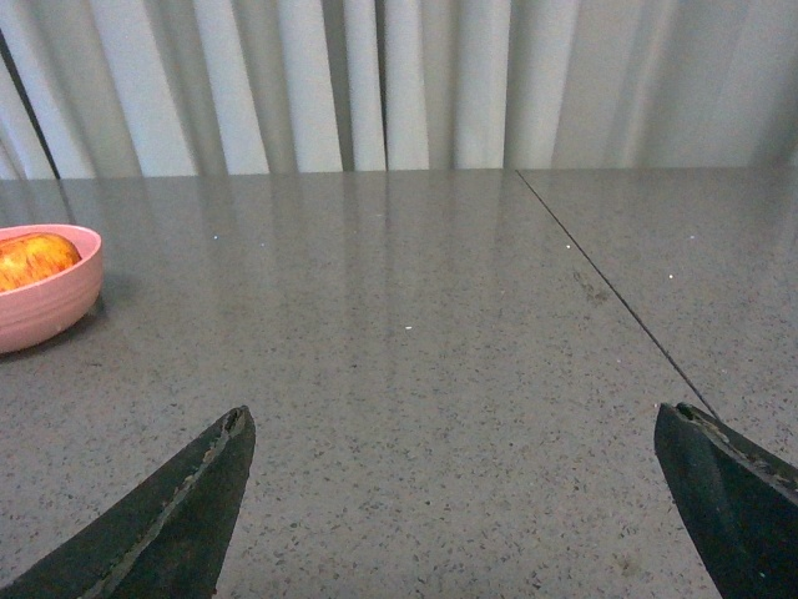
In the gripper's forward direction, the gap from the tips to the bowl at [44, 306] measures 19.8 cm.
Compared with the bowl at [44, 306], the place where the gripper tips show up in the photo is lower.
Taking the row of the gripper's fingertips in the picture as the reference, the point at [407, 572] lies below it.
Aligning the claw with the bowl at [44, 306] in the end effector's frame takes 23.8 cm to the left and 9.0 cm down.
